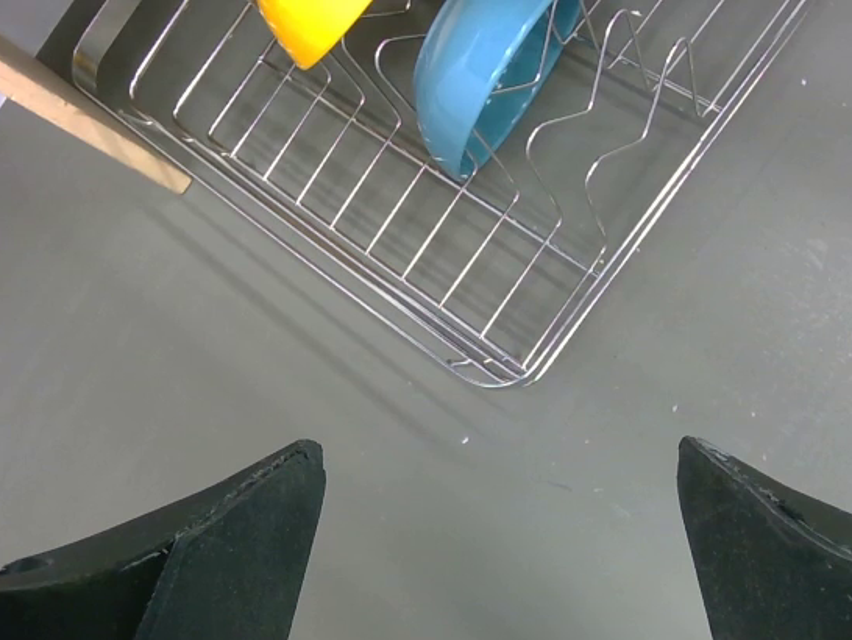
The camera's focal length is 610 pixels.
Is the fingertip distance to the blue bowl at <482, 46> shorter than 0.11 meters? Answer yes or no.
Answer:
no
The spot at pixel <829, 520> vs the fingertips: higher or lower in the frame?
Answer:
lower
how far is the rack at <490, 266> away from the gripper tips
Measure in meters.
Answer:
0.234 meters
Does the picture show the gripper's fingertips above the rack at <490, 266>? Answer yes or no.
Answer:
no
